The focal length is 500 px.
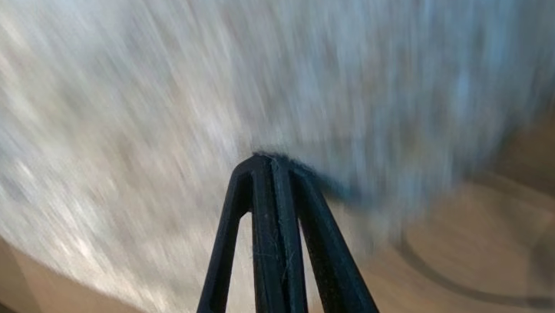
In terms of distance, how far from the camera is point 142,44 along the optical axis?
13.3cm

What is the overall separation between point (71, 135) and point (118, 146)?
0.02 m

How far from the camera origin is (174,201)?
0.602 ft

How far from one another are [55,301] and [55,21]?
1.385ft

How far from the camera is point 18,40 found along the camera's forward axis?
6.03 inches

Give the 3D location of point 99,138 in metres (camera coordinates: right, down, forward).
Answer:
(-0.065, -0.006, 0.174)

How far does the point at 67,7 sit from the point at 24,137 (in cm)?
8.4

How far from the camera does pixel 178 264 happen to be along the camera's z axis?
218 mm

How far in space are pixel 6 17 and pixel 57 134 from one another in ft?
0.17

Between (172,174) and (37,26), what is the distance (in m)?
0.06

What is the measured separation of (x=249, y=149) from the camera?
144mm

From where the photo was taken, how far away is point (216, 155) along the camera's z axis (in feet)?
0.50

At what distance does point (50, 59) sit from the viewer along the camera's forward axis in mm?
153

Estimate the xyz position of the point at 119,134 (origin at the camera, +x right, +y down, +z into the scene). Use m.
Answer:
(-0.055, -0.008, 0.167)

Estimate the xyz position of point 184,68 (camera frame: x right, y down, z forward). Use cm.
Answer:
(-2.5, -2.3, 13.3)

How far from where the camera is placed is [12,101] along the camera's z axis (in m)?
0.18

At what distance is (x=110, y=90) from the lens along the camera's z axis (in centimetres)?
15.3
